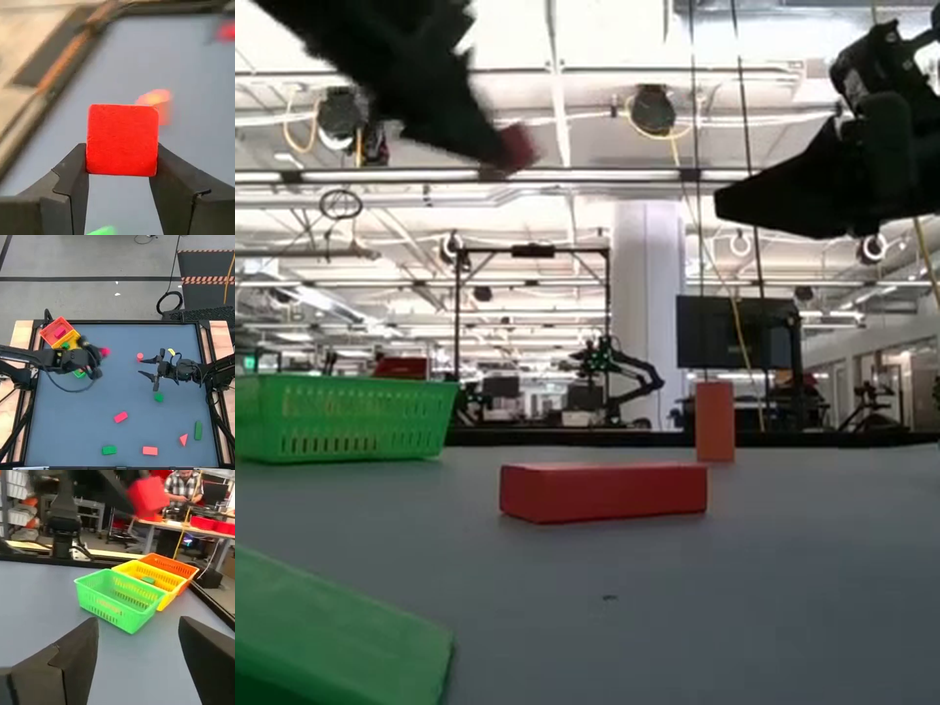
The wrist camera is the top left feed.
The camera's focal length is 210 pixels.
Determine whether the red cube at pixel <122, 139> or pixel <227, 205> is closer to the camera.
Pixel <227, 205>, it seems.
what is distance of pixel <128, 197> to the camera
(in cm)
It's roughly 31.3 cm from the lens.
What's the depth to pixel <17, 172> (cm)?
Close to 38.6 cm.
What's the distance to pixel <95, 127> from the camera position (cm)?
I'd say 8.8 cm.
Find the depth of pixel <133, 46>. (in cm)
Depth: 53.9 cm.
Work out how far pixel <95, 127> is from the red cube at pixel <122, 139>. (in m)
The distance is about 0.012 m.
